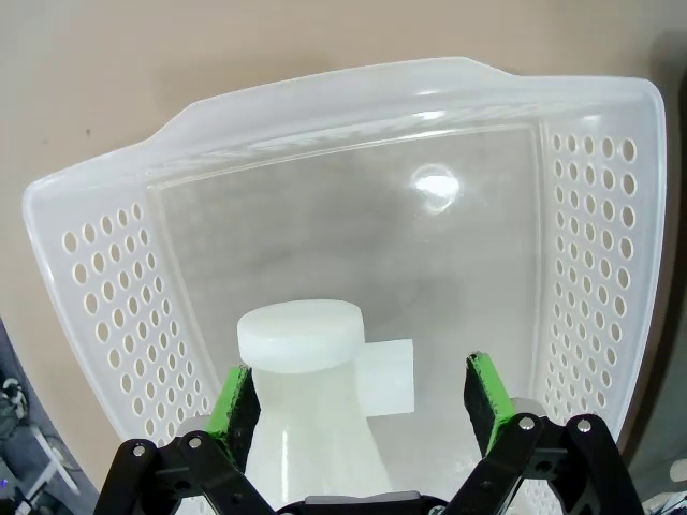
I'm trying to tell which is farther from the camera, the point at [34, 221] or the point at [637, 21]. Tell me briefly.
The point at [637, 21] is further.
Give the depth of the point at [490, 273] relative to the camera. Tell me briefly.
Estimated at 0.183 m.
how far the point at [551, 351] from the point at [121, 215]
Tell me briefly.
My estimate is 0.223 m.
